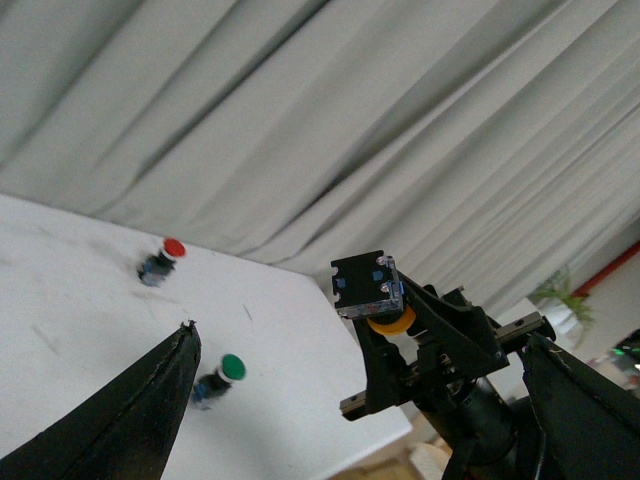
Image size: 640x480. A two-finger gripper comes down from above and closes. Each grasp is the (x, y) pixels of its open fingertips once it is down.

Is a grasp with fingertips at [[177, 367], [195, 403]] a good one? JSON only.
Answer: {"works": false, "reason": "misses"}

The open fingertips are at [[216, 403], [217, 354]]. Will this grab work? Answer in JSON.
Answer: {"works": true}

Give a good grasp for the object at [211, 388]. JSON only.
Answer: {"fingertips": [[205, 362], [235, 396]]}

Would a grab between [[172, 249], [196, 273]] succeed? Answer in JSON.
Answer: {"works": false, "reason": "misses"}

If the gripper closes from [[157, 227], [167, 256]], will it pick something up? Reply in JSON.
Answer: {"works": false, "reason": "finger_hits_object"}

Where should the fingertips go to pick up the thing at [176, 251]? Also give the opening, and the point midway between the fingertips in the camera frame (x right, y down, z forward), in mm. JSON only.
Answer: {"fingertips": [[148, 247], [178, 271]], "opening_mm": 57, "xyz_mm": [-240, 22, 607]}

